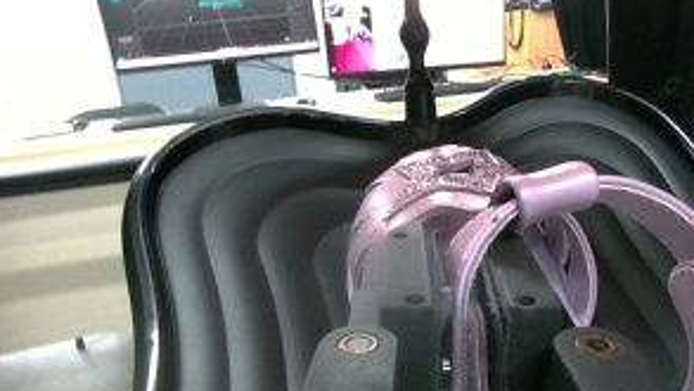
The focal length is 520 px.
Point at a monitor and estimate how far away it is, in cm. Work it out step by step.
Location: (202, 5)
Opposite edges: (105, 26), (316, 26)
Apparent span = 316 - 105 = 211 px
Actual span: about 58.7 cm
Distance from the camera = focal length * actual span / apparent span = 520 * 58.7 / 211 = 144.7 cm
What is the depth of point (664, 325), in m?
0.20
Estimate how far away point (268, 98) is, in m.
1.62
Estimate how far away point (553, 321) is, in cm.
7.8
